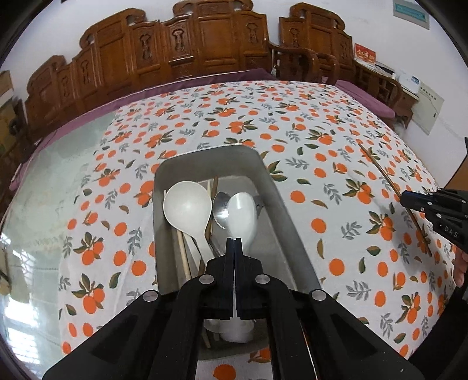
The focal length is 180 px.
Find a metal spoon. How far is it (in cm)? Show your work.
Position in the image: (220, 209)
Endpoints: (218, 225), (223, 191)
Span in the image = sqrt((223 - 218)^2 + (225 - 191)^2) = 34 px
Real span: about 3.9 cm
Distance from the camera = focal length * real span / span in the image = 180 * 3.9 / 34 = 20.6 cm
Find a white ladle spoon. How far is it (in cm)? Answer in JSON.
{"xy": [187, 205], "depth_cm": 19.7}
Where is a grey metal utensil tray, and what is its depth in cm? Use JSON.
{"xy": [268, 180], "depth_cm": 18.8}
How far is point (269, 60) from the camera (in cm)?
95.1
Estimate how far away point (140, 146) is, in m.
0.313
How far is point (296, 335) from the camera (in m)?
0.042
